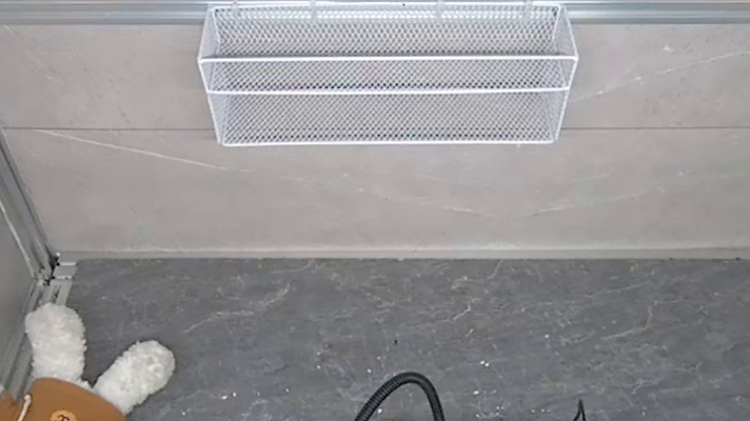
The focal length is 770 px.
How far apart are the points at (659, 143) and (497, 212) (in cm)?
25.6
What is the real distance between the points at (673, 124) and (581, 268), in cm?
25.3
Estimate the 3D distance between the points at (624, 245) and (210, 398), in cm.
71.2
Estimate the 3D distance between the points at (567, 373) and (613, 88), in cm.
39.7
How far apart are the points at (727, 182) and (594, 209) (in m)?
0.199
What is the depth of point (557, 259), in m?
1.231
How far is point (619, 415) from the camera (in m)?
1.046
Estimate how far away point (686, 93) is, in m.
1.049
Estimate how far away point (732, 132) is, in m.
1.100
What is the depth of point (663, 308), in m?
1.172
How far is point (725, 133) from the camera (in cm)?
110.3
